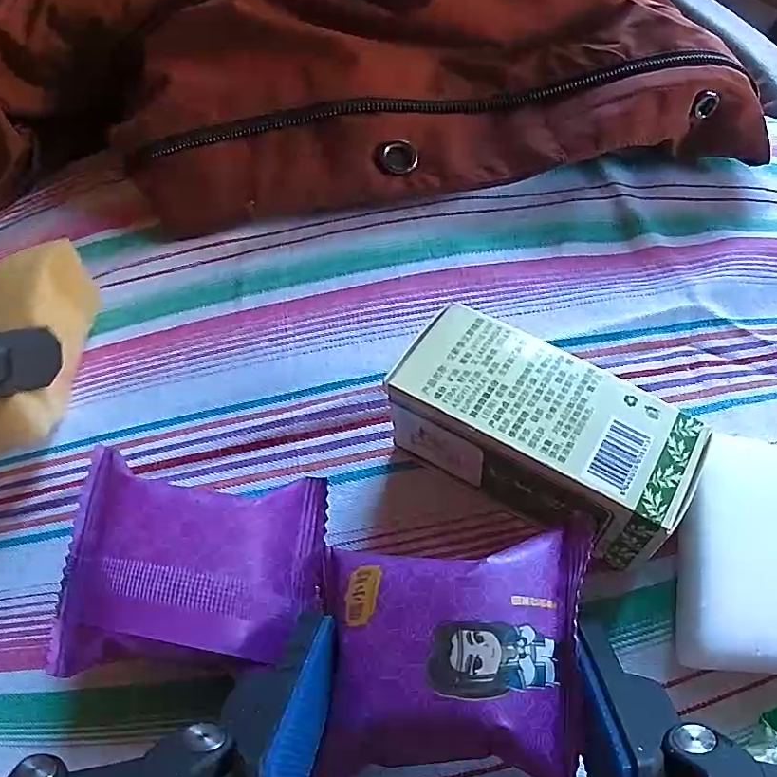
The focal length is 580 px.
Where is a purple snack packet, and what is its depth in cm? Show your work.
Location: (456, 657)
Edges: (339, 647), (574, 662)
Apparent size = √((574 − 339)² + (662 − 647)²) = 235 px
Physical size ≈ 4.4 cm
Depth = focal length × physical size ÷ apparent size = 580 × 4.4 ÷ 235 = 10.9 cm
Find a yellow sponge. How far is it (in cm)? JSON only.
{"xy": [40, 285], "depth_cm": 14.0}
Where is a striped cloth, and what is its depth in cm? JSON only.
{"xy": [762, 297], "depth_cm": 18.2}
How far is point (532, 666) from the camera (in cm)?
10.0
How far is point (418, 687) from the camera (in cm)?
9.9
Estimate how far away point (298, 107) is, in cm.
18.3
